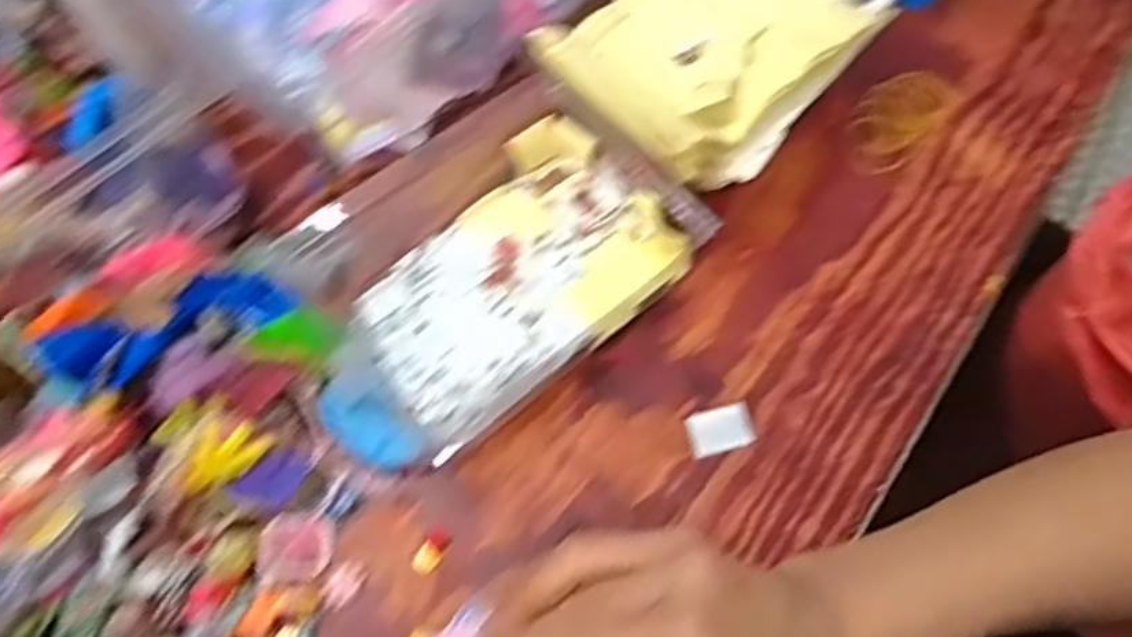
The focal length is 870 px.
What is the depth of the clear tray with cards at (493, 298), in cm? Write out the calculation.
Edges: (637, 143), (358, 461)
True size ≈ 25.4 cm
Apparent size = √((637 - 358)² + (461 - 143)²) = 423 px
Distance from the camera = focal length · true size / apparent size = 870 · 25.4 / 423 = 52.2 cm
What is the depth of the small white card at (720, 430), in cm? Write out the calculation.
Edges: (688, 439), (753, 422)
True size ≈ 3.9 cm
Apparent size = √((753 - 688)² + (439 - 422)²) = 67 px
Distance from the camera = focal length · true size / apparent size = 870 · 3.9 / 67 = 50.6 cm
